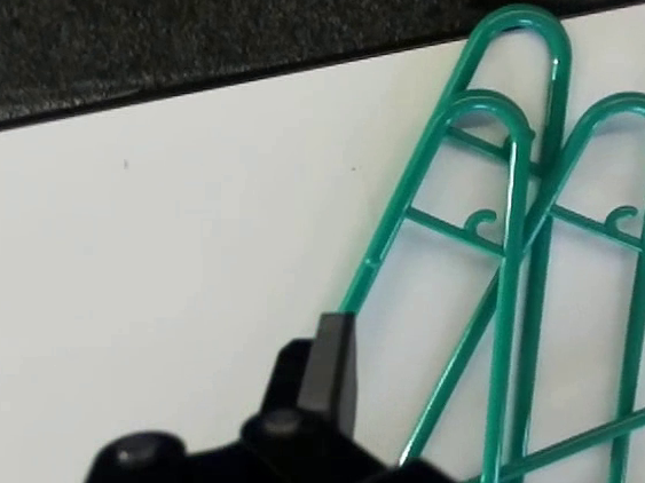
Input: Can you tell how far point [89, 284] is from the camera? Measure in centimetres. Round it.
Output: Approximately 37 cm
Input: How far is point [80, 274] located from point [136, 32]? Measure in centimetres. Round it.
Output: Approximately 77 cm
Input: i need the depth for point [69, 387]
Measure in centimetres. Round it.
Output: Approximately 38 cm
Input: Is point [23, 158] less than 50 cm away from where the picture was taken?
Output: Yes
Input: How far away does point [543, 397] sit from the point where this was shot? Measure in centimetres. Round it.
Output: Approximately 38 cm
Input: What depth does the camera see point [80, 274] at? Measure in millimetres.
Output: Approximately 364 mm
